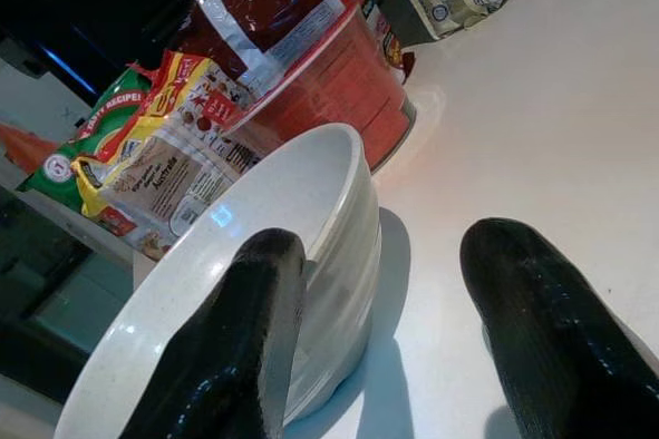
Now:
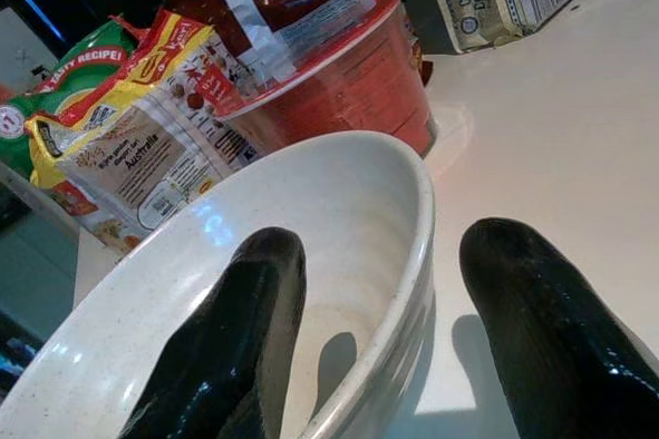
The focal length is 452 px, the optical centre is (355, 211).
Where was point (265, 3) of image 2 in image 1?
[252, 29]
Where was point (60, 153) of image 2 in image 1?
[100, 184]
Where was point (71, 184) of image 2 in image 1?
[113, 208]
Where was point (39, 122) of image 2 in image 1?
[81, 161]
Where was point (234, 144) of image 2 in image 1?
[243, 155]
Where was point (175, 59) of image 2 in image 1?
[182, 91]
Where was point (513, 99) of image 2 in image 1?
[477, 74]
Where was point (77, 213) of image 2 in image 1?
[122, 233]
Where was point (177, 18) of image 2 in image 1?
[180, 56]
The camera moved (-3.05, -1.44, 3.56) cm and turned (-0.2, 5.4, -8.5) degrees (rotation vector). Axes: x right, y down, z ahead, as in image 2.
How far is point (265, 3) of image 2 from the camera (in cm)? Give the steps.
Match in image 1: (252, 29)
Lens distortion: small
Without the rotation = (252, 29) rotated by (0.2, -5.4, 8.5) degrees = (235, 6)
Shift in x = 235 - 265 = -30 px
Pixels from centre = 235 - 355 = -120 px
Depth = (focal length · move right - pixels from centre · move ahead) / shift = (452 · (-3.05) - (-120) · 3.56) / (-30) = (-1378.6 - (-427.2)) / (-30) = -951.4 / (-30) = 31.7 cm
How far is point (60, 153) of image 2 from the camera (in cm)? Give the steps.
Match in image 1: (100, 184)
Lens distortion: small
Without the rotation = (100, 184) rotated by (0.2, -5.4, 8.5) degrees = (48, 138)
Shift in y = 138 - 153 = -15 px
Pixels from centre = 138 - 211 = -73 px
Depth = (focal length · move down - pixels from centre · move ahead) / shift = (452 · (-1.44) - (-73) · 3.56) / (-15) = (-650.88 - (-259.88)) / (-15) = -391 / (-15) = 26.1 cm
